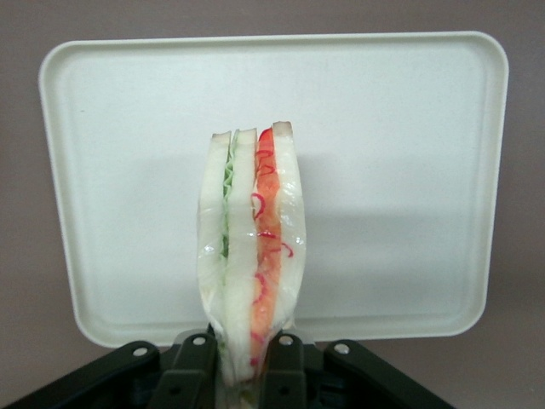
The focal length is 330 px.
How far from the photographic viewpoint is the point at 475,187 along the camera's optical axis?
292 millimetres

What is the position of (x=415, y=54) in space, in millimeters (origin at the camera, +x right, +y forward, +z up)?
(117, 271, 128)

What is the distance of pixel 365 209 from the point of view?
295 mm

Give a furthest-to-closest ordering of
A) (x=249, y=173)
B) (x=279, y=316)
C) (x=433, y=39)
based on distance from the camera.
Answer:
(x=433, y=39) → (x=249, y=173) → (x=279, y=316)

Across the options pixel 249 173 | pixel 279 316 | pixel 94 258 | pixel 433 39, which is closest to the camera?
pixel 279 316

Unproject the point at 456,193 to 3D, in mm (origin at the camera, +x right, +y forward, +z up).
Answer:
(162, 293, 13)

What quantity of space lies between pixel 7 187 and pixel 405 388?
1.130ft

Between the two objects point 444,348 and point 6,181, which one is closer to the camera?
point 6,181

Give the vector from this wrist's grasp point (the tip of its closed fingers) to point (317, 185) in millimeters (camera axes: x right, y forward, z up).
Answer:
(49, 127, 73)

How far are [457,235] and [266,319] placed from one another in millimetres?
246

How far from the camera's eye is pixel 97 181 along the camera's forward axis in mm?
287

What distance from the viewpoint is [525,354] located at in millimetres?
324

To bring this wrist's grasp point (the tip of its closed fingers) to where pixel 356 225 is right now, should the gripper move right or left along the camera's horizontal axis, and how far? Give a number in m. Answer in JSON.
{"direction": "right", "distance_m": 0.086}

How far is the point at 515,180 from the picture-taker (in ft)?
0.960

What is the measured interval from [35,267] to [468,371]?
1.410 ft

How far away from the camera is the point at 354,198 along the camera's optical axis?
29.3cm

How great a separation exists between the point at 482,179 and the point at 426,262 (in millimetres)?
89

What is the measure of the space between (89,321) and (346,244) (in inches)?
9.83

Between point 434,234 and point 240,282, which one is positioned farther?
point 434,234

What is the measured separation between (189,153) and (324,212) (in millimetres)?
128

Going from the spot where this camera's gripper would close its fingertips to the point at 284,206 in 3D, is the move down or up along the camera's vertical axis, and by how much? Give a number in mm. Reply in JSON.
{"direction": "up", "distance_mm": 53}

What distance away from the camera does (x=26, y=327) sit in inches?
12.37

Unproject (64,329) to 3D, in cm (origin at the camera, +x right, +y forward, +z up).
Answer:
(-20.2, 31.5, -11.6)

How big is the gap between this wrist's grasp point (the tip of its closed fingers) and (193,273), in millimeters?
154

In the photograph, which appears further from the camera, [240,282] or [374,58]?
[374,58]

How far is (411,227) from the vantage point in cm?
29.9

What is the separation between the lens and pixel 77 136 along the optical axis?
0.280 m
